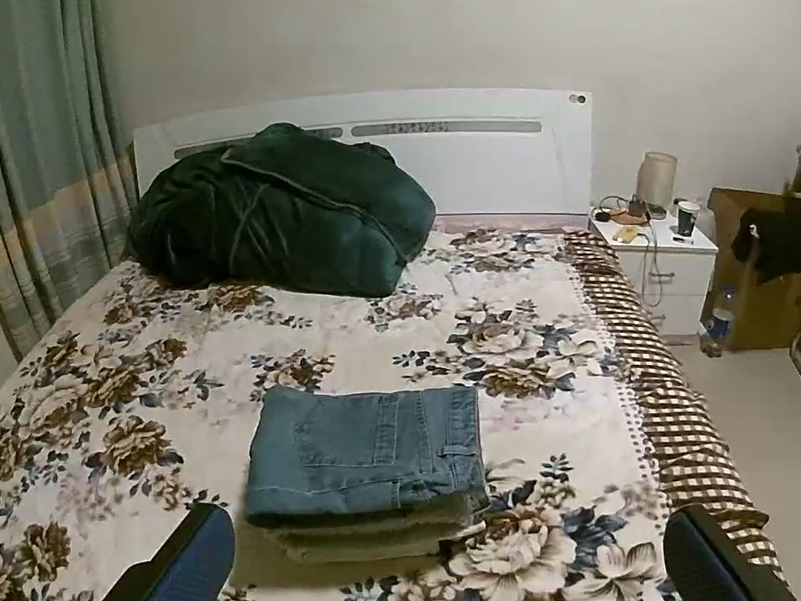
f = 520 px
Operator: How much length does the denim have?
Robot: 11.8in.
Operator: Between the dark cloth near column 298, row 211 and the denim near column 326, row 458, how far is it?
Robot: 36.7in.
